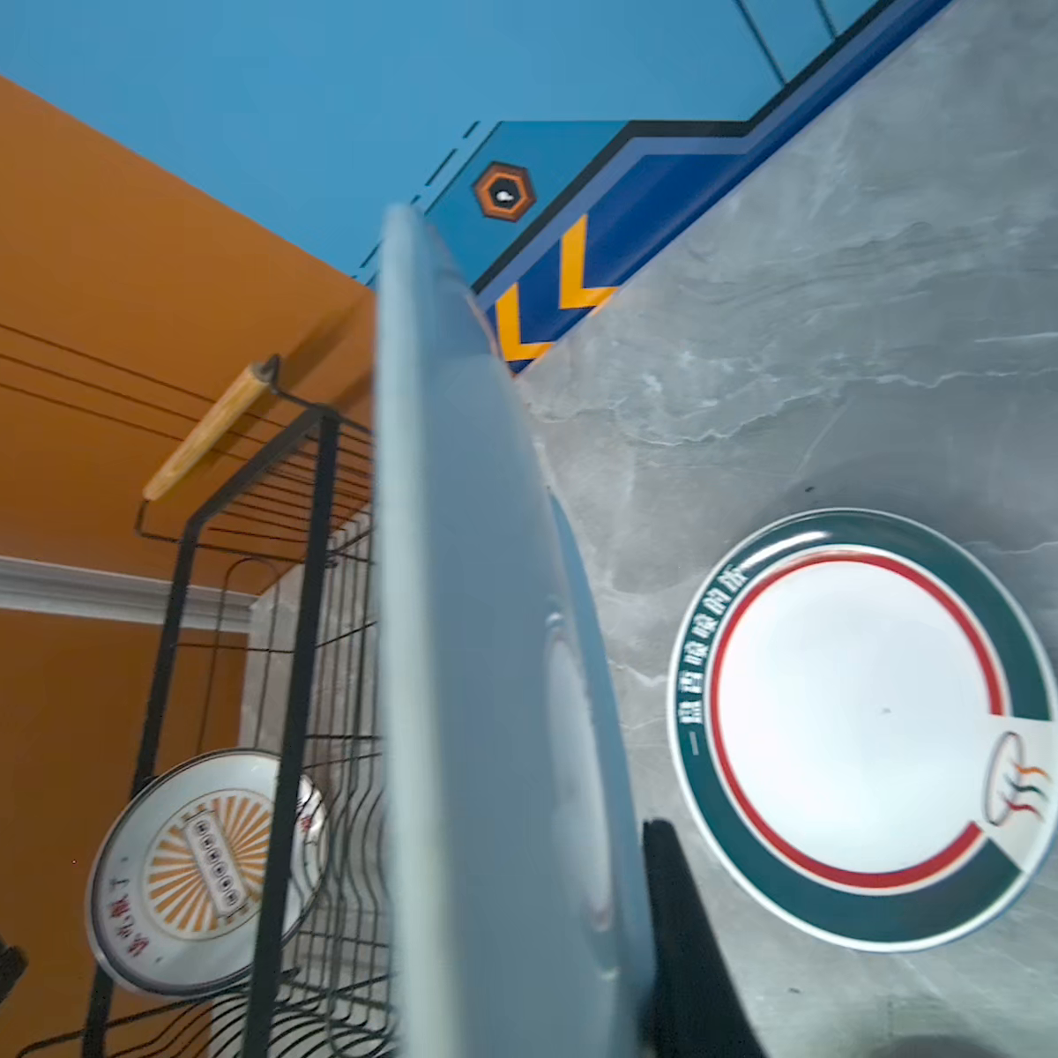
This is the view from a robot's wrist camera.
In reality, the white plate located at (868,718) is 178 mm wide.
In terms of distance to the camera, between the dish rack and the white plate located at (868,718) the larger belongs to the dish rack.
